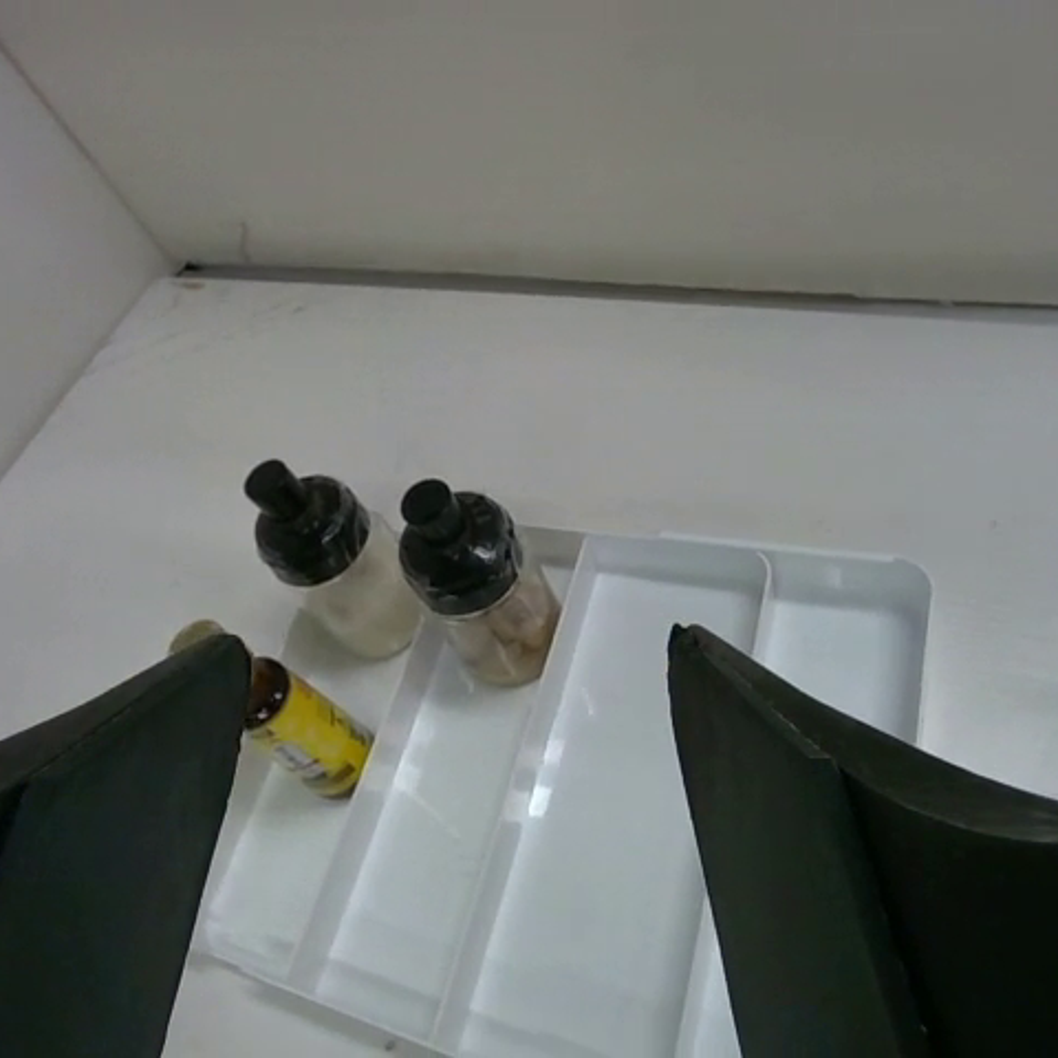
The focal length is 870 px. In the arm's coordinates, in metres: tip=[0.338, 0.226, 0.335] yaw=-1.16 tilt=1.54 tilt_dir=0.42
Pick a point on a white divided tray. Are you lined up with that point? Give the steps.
White divided tray: pixel (499, 898)
Where the gripper would land, going straight down: (688, 990)
Error right in the image: about -0.084 m
Error up in the image: about 0.047 m
Image right, in the arm's axes = (cos(yaw), sin(yaw)) = (cos(-1.16), sin(-1.16)) = (0.399, -0.917)
Image up, in the arm's axes = (-sin(yaw), cos(yaw)) = (0.917, 0.399)
Move = error right * image right + error up * image up = -0.084 * (0.399, -0.917) + 0.047 * (0.917, 0.399) = (0.010, 0.096) m
Goal = tip + move = (0.338, 0.226) + (0.010, 0.096) = (0.348, 0.322) m
Length of the move = sqrt(0.010^2 + 0.096^2) = 0.097 m
Lined up (within 0.02 m)? 0.097 >= 0.02, so no
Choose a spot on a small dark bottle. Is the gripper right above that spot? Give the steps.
Small dark bottle: pixel (466, 560)
Where the gripper would land, going straight down: (688, 990)
Error right in the image: about -0.062 m
Error up in the image: about 0.162 m
Image right, in the arm's axes = (cos(yaw), sin(yaw)) = (cos(-1.16), sin(-1.16)) = (0.399, -0.917)
Image up, in the arm's axes = (-sin(yaw), cos(yaw)) = (0.917, 0.399)
Move = error right * image right + error up * image up = -0.062 * (0.399, -0.917) + 0.162 * (0.917, 0.399) = (0.124, 0.121) m
Goal = tip + move = (0.338, 0.226) + (0.124, 0.121) = (0.462, 0.347) m
Length of the move = sqrt(0.124^2 + 0.121^2) = 0.173 m
Lined up (within 0.02 m)? 0.173 >= 0.02, so no
